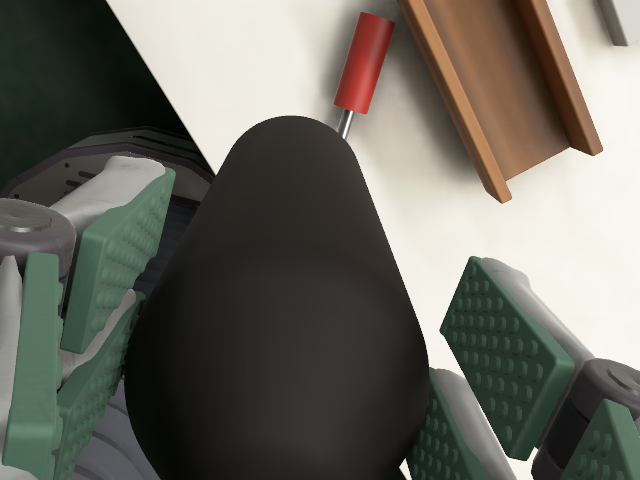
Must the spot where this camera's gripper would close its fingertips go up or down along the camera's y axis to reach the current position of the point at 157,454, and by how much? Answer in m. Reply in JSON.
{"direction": "down", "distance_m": 0.018}

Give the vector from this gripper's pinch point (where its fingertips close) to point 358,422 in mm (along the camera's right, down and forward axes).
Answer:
(12, 10, -22)

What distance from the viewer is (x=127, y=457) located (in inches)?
19.79

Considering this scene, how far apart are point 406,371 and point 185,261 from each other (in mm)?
51

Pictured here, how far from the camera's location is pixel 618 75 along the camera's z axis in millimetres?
491

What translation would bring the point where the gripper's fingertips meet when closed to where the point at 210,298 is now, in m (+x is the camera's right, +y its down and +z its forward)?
(-0.016, -0.010, -0.012)

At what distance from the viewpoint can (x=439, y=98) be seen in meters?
0.489

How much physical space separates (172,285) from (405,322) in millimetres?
48

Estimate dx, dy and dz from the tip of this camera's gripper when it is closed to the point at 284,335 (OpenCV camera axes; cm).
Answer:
(-0.1, -0.5, -1.9)

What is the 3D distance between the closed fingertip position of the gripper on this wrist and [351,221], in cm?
3.8

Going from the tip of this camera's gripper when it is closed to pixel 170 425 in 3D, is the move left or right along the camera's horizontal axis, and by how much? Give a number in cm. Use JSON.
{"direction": "left", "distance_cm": 2.1}

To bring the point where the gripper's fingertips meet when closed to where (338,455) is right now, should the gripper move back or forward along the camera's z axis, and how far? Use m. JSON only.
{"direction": "back", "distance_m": 0.028}

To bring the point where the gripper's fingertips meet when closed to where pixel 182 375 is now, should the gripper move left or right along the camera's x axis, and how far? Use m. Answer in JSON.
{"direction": "left", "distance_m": 0.020}

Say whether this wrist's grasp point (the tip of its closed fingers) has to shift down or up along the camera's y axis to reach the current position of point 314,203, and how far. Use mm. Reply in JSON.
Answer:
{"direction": "up", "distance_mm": 31}

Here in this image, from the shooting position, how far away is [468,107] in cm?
43.1

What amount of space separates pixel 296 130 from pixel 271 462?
0.170 metres

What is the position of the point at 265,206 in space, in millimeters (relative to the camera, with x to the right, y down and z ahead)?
(-13, -8, 147)

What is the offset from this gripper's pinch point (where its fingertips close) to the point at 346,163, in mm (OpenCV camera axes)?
(15, -50, 96)

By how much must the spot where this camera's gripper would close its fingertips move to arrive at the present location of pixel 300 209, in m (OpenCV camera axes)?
(0.000, -0.029, 0.018)

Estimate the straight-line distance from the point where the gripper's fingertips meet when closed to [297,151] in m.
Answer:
0.095
